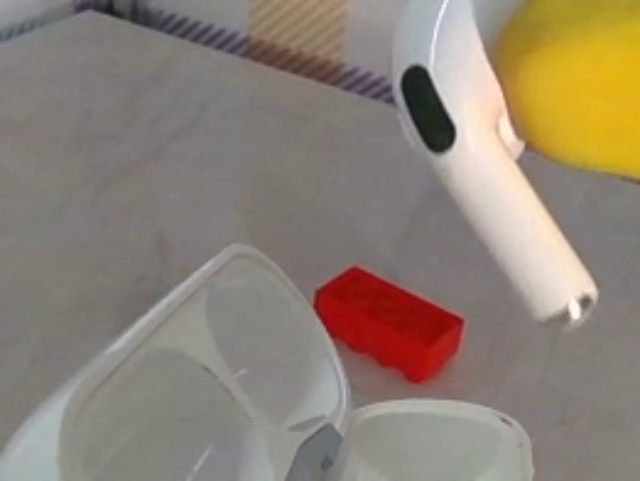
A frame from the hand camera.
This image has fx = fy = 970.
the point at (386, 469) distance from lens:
3.5 inches.
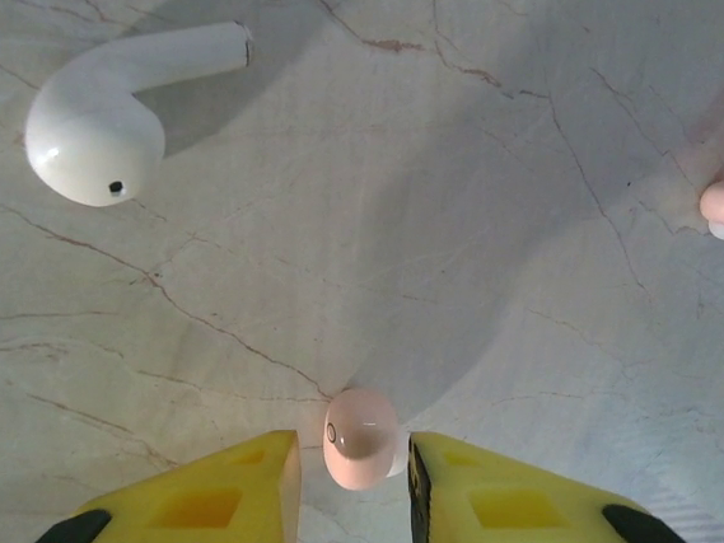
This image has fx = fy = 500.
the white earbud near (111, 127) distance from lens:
2.3 inches.
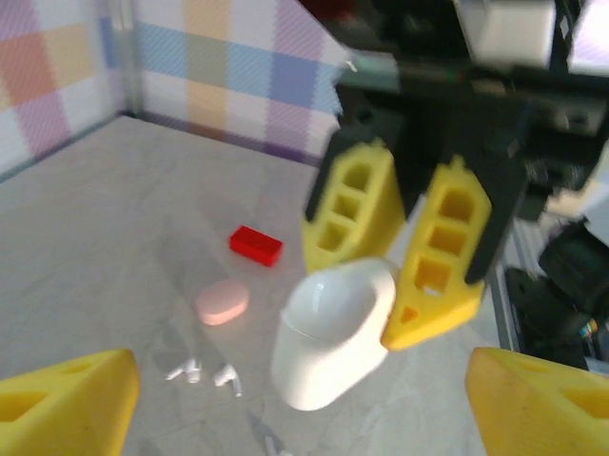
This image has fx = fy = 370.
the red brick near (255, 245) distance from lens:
18.7 inches.
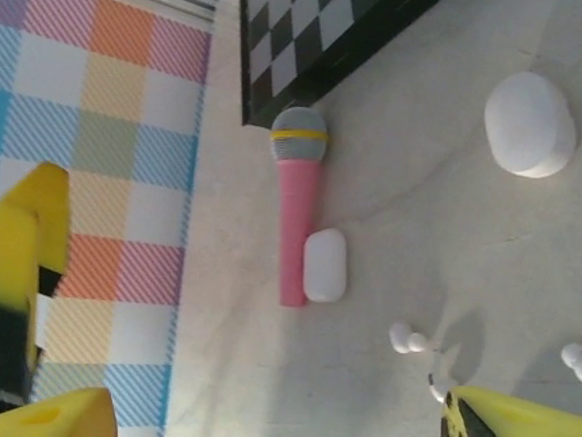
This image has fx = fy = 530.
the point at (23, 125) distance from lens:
27.3 inches.
